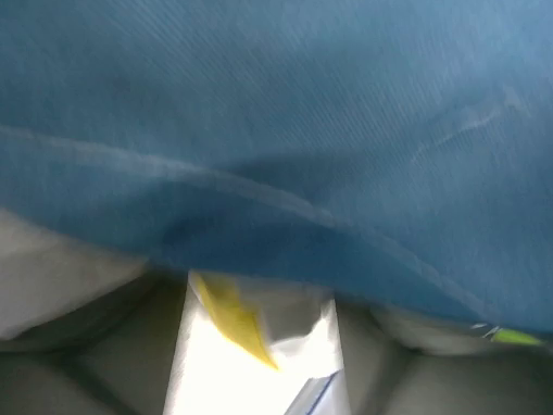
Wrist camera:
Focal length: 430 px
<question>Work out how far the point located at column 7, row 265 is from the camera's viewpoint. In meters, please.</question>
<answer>approx. 0.101 m</answer>
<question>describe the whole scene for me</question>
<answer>A large piece of blue fabric with pale creases or lines across it fills most of the view. Below it are dark grey, blurry shapes on both sides, with a very bright white gap between them. A yellow piece shows in the gap, and there's a small bright green bit at the right.</answer>
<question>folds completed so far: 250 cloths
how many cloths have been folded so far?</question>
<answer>250 cloths</answer>
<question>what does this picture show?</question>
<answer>A close-up of blue fabric hanging over the view, with grey shapes and a bright gap containing something yellow beneath it.</answer>
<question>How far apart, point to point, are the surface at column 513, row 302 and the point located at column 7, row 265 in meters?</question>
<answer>approx. 0.120 m</answer>
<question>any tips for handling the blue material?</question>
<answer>Pinch a fold and lift gently.</answer>
